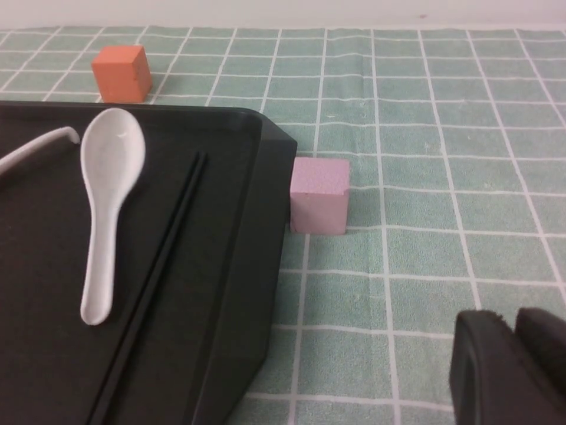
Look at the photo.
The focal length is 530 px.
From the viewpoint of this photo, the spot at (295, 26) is 56.0 centimetres away.
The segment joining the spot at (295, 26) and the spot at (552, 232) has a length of 34.8 centimetres.
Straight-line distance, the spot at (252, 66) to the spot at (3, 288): 29.4 centimetres.
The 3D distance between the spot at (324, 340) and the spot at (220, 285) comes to 6.5 centimetres.
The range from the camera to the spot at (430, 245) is 31.5 centimetres.
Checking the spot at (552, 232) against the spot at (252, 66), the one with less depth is the spot at (552, 232).
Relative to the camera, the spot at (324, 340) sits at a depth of 26.5 centimetres.
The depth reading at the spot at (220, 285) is 29.1 centimetres.
